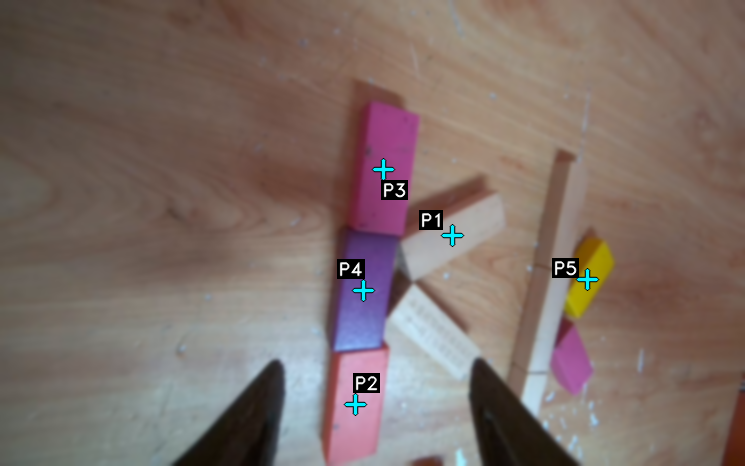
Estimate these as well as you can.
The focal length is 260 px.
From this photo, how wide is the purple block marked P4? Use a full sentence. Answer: Width-wise, the purple block marked P4 comes in at 30 mm.
